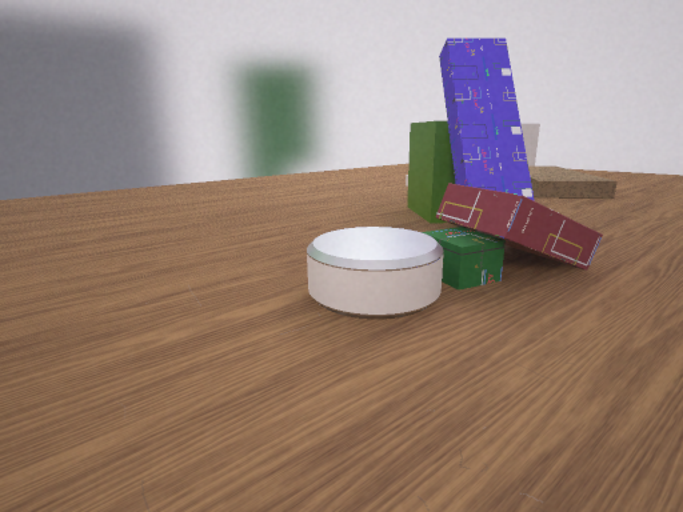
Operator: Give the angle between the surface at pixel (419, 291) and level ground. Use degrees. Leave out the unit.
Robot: 90
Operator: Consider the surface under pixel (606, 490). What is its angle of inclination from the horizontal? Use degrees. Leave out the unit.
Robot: 0
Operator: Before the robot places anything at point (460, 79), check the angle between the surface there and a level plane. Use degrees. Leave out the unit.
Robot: 60
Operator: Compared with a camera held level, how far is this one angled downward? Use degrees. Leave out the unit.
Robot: 18
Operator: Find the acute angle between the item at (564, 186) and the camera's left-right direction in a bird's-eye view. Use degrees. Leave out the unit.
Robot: 80
